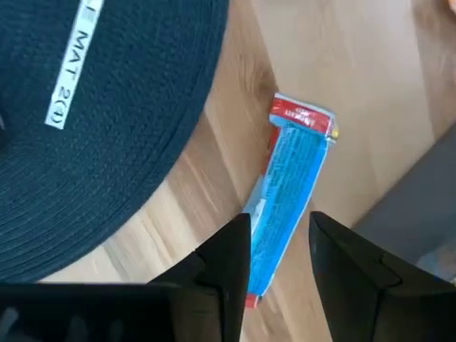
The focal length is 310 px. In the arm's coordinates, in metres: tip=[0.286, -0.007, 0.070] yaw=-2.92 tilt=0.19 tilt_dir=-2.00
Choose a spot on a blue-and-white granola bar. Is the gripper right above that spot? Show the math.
Blue-and-white granola bar: pixel (289, 191)
Where the gripper would land: (259, 186)
Error right in the picture ≈ 0.017 m
Error up in the picture ≈ -0.002 m
Picture right, in the arm's axes = (cos(yaw), sin(yaw)) = (cos(-2.92), sin(-2.92)) = (-0.976, -0.220)
Picture up, in the arm's axes = (-sin(yaw), cos(yaw)) = (0.220, -0.976)
Move = error right · picture right + error up · picture up = 0.017 · (-0.976, -0.220) + (-0.002) · (0.220, -0.976) = (-0.017, -0.002) m
Goal = tip + move = (0.286, -0.007) + (-0.017, -0.002) = (0.269, -0.009) m
Length of the move = √((-0.017)² + (-0.002)²) = 0.017 m
Lined up (within 0.02 m)? 0.017 < 0.02, so yes
